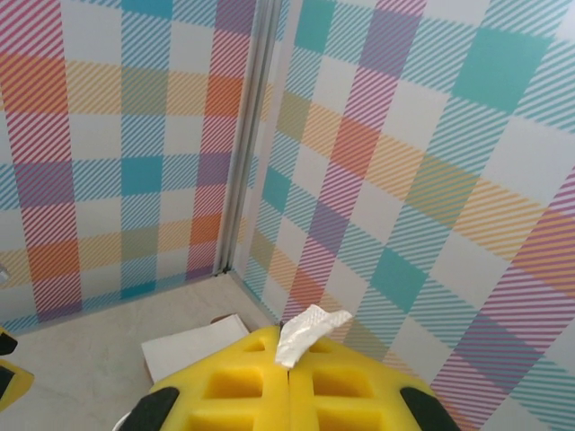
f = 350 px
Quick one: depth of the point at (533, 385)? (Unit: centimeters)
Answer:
47.6
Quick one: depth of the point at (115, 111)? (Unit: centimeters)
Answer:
64.8
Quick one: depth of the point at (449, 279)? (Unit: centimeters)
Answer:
54.2
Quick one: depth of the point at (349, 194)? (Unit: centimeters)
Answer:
66.5
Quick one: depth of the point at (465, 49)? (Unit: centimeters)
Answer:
47.4
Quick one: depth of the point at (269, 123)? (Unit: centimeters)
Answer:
80.8
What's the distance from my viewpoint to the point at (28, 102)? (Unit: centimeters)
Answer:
55.6
